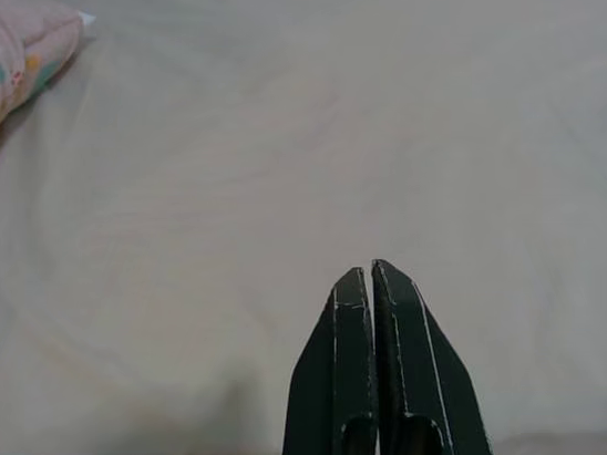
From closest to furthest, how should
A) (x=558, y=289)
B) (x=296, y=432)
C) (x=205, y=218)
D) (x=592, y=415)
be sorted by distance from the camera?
(x=296, y=432)
(x=592, y=415)
(x=558, y=289)
(x=205, y=218)

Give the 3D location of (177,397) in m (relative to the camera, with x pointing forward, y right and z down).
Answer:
(0.302, -0.083, 0.113)

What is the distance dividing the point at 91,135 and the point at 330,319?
45.9 cm

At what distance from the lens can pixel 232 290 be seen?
0.352 metres

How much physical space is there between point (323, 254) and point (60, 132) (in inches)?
12.46

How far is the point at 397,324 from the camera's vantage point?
0.082 m

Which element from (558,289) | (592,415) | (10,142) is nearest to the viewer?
(592,415)

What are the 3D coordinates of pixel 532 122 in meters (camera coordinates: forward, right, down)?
(0.462, 0.237, -0.109)

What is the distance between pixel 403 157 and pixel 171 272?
0.240m

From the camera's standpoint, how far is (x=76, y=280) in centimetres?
36.1

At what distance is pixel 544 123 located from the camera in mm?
461

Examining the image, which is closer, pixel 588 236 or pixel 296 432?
pixel 296 432

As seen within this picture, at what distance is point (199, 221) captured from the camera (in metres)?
0.396

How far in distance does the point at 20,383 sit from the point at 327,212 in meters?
0.260

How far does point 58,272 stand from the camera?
1.201ft

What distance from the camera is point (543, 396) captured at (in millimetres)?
290

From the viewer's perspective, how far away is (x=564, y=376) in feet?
0.974

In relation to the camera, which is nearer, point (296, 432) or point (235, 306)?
point (296, 432)

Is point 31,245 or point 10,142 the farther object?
point 10,142

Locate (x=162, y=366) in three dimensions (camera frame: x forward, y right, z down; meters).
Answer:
(0.315, -0.097, 0.096)

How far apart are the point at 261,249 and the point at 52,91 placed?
1.129ft

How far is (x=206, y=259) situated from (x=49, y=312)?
0.400 ft

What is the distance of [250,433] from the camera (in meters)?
0.287
